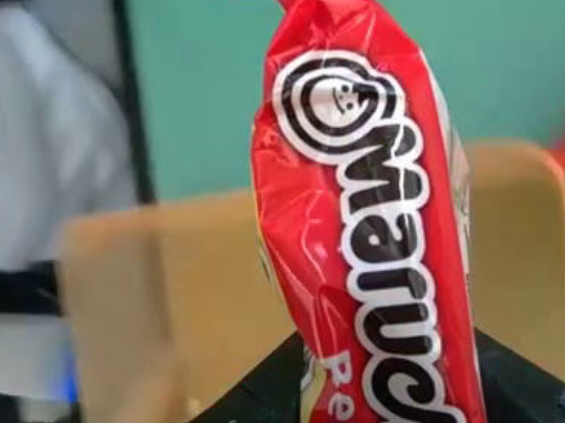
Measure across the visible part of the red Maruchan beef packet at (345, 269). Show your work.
Real span ≈ 2.5 cm
Edge pixels: (275, 278), (465, 256)
Span in pixels = sqrt((465 - 275)^2 + (278 - 256)^2) = 191 px
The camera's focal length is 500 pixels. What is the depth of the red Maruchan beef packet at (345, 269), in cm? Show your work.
Distance = focal length * real span / span in pixels = 500 * 2.5 / 191 = 6.5 cm
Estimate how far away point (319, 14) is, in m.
0.07
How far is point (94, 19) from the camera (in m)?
0.33
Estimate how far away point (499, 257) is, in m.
0.21
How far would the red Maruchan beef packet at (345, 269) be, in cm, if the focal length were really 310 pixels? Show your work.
Distance = focal length * real span / span in pixels = 310 * 2.5 / 191 = 4.1 cm
